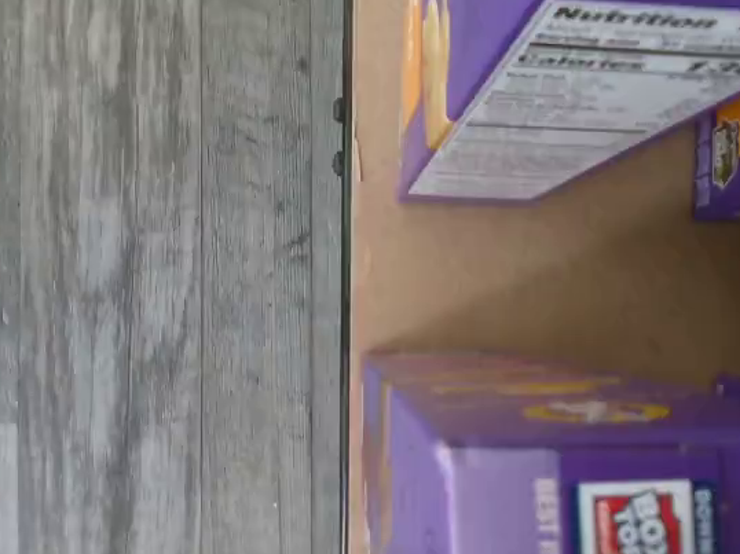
<question>Which is farther away in this picture, pixel (660, 529) or pixel (205, 402)?
Options: pixel (205, 402) | pixel (660, 529)</question>
<answer>pixel (205, 402)</answer>
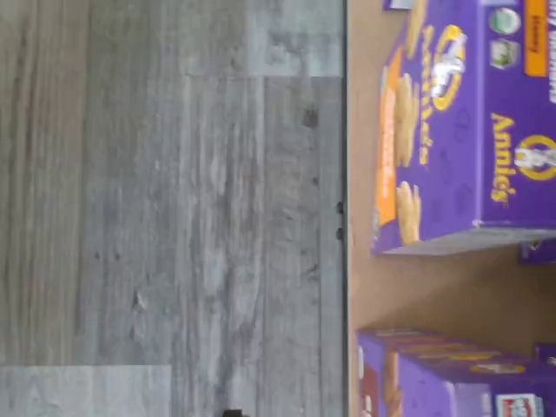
<question>Which is farther away in this picture, pixel (461, 357) or pixel (343, 37)?
Options: pixel (343, 37) | pixel (461, 357)</question>
<answer>pixel (343, 37)</answer>
